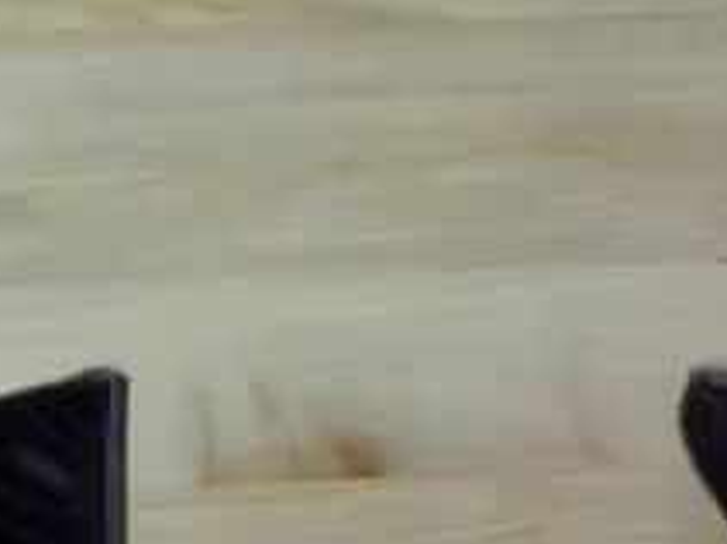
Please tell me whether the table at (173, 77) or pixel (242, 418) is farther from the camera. table at (173, 77)
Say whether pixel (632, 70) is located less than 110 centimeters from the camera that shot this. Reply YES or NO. YES
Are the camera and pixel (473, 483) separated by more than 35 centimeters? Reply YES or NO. YES
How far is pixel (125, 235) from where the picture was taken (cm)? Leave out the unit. 53.3
